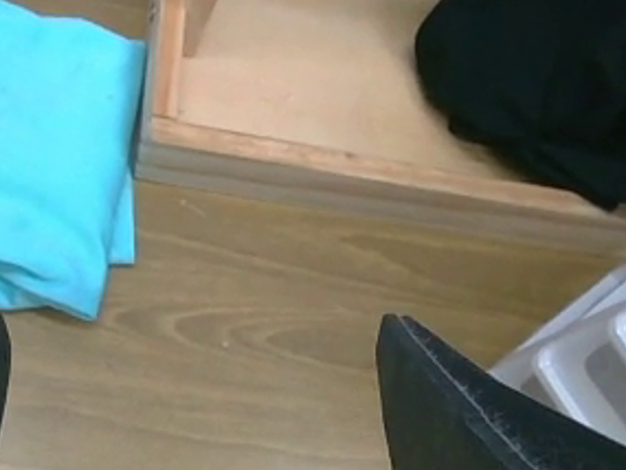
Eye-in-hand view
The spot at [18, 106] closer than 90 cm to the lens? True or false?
true
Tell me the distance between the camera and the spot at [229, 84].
58 cm
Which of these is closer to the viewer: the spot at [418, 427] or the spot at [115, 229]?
the spot at [418, 427]
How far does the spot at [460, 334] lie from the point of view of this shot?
58 cm
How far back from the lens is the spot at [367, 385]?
54 cm
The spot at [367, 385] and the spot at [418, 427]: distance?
42 cm
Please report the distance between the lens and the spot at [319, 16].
63 cm
